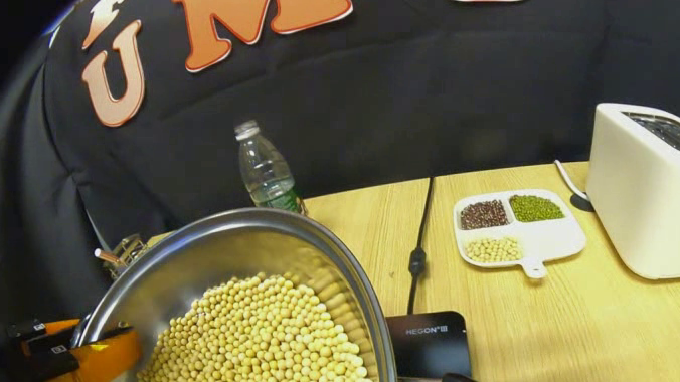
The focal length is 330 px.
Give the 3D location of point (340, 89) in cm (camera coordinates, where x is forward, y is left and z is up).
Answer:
(58.1, 1.0, 21.6)

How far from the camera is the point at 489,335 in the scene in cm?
23.8

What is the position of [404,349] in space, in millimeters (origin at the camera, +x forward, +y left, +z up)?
(214, -45, -136)

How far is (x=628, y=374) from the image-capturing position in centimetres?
13.5

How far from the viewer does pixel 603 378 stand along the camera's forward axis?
0.145 m

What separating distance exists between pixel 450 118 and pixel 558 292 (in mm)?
416

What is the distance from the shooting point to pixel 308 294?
8.45 inches

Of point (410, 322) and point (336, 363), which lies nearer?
point (336, 363)

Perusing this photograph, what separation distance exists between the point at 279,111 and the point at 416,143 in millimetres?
283

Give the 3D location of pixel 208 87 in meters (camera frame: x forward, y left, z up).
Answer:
(0.613, 0.290, 0.257)

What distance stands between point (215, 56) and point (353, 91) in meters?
0.303

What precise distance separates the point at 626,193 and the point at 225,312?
15.41 inches

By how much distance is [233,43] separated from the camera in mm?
554

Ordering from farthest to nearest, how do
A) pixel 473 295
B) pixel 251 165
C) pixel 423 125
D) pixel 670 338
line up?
pixel 423 125 > pixel 251 165 > pixel 473 295 > pixel 670 338

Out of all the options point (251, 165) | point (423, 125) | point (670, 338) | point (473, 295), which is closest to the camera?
point (670, 338)

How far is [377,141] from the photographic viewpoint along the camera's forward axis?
62.2cm

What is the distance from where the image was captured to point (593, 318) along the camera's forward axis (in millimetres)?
201

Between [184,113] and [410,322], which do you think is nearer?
[410,322]

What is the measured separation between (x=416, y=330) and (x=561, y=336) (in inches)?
5.30

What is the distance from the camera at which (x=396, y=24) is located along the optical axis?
0.489 m

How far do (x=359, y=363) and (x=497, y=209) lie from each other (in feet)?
1.069

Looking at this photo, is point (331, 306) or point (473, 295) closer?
point (331, 306)

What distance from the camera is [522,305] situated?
9.95 inches
